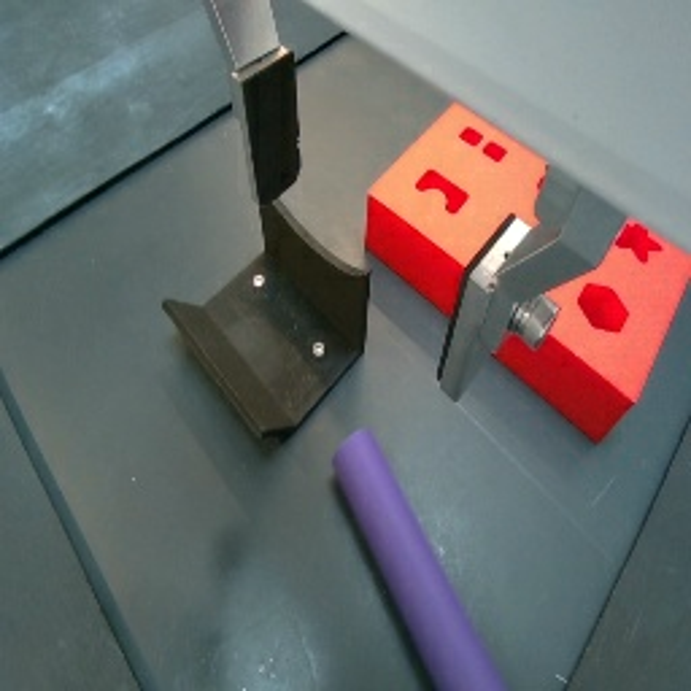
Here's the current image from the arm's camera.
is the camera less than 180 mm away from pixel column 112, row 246 no
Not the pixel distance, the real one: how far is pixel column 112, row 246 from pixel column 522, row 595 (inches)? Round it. 16
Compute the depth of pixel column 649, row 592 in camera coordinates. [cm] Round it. 25
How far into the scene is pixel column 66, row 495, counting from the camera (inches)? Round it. 12
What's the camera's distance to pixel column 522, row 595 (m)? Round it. 0.27
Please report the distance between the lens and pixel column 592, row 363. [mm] 286
